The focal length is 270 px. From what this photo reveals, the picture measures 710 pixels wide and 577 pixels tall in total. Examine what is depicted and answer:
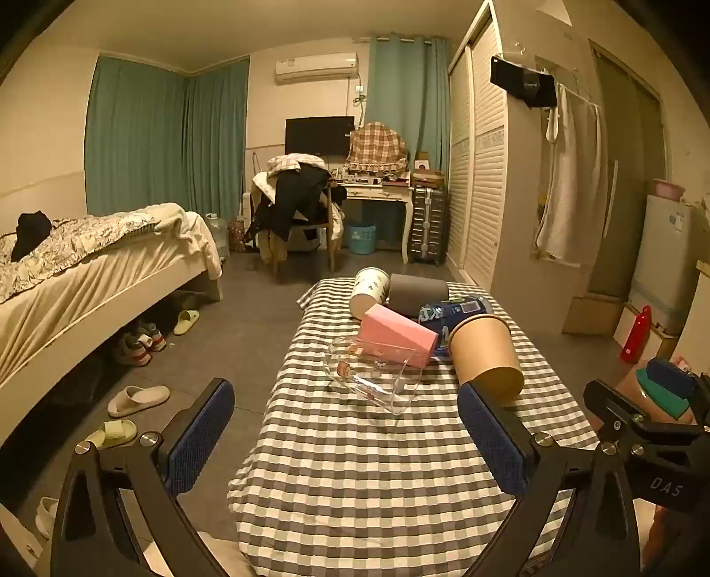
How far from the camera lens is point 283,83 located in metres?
2.255

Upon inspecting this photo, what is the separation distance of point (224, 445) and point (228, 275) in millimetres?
1655

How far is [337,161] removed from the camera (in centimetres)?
253.9

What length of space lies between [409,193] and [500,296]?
4.342ft

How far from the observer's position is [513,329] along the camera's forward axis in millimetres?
431

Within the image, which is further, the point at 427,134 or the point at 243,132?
the point at 243,132

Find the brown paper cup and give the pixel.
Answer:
(487,357)

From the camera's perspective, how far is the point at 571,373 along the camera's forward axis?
1003 millimetres

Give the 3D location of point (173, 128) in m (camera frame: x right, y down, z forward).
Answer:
(-2.138, -2.184, 2.388)

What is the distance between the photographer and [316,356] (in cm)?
36.9

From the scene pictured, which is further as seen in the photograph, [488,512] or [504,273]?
[504,273]

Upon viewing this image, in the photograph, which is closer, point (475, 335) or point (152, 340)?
point (475, 335)

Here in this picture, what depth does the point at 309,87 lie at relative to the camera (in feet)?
7.373

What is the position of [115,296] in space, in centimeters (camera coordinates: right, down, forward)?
(-94.5, -3.1, 83.0)

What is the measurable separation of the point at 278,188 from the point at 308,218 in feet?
0.916

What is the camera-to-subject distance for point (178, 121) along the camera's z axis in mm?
2414

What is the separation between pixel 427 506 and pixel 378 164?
8.738 ft

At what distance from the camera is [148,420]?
75.4cm
